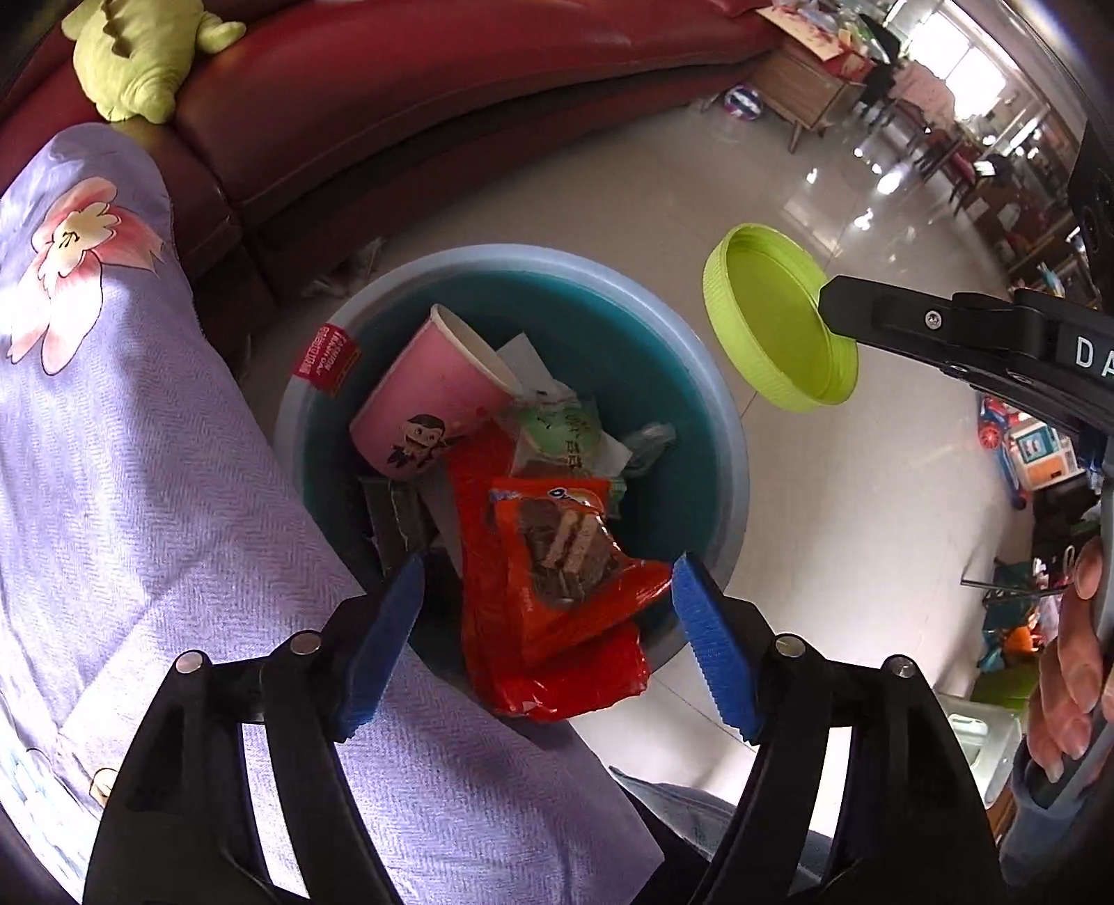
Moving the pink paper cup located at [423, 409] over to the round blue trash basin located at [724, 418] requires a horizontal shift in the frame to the right.
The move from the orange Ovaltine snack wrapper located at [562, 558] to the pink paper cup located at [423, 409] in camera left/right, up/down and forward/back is 6.9 cm to the left, 6.7 cm up and 3.1 cm forward.
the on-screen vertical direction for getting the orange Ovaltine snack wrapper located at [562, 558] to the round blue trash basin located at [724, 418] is up
